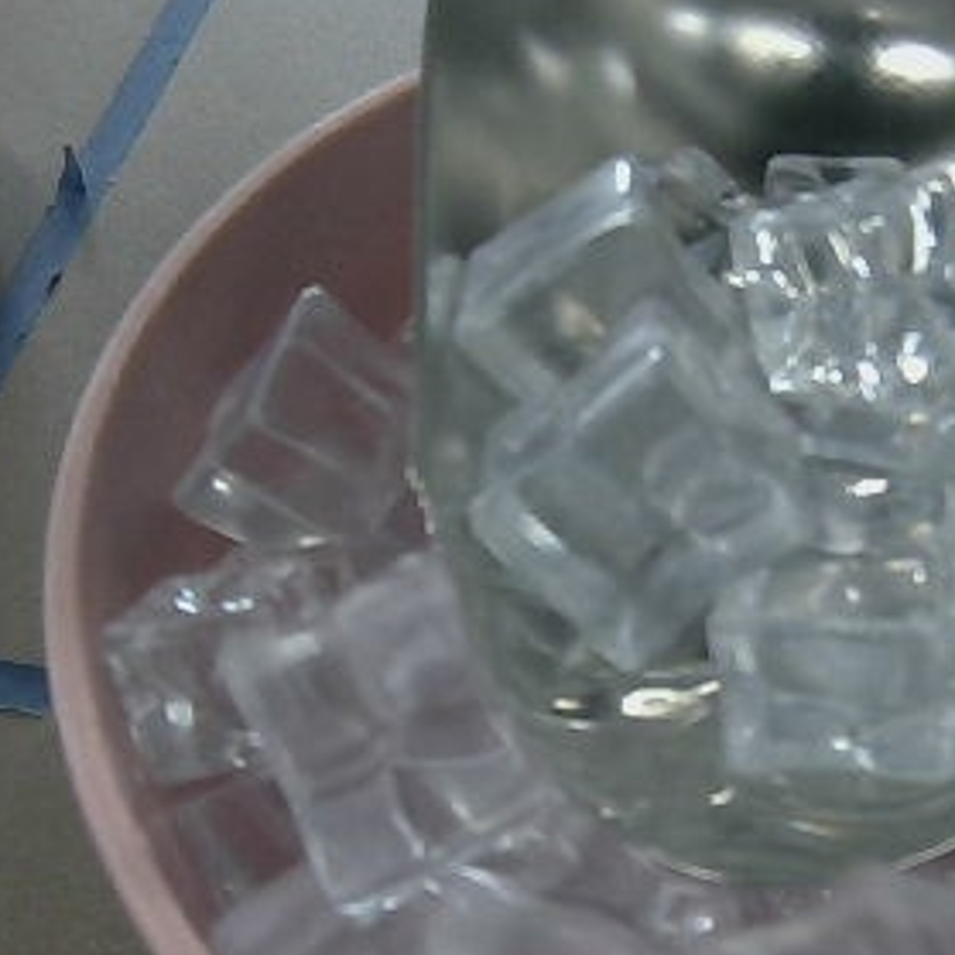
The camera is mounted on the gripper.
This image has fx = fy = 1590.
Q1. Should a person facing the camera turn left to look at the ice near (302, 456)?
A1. no

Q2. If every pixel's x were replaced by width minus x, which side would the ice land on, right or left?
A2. right

